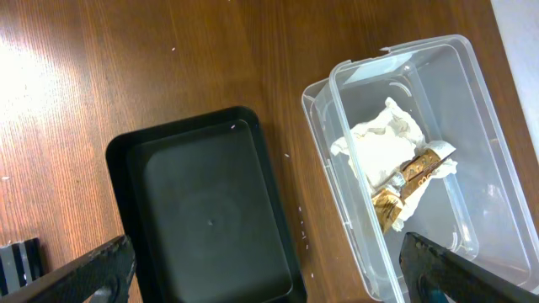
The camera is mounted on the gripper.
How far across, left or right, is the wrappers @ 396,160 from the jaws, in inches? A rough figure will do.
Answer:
right: 7 in
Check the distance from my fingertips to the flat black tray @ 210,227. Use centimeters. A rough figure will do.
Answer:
29 cm
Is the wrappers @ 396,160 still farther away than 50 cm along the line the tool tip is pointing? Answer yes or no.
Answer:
no
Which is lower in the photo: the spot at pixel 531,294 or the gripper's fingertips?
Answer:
the spot at pixel 531,294
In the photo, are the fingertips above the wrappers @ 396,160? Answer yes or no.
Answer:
no
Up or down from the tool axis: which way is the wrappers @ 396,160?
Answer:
down
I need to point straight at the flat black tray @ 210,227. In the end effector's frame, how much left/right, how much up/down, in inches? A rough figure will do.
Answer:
left: 3 in, down: 7 in
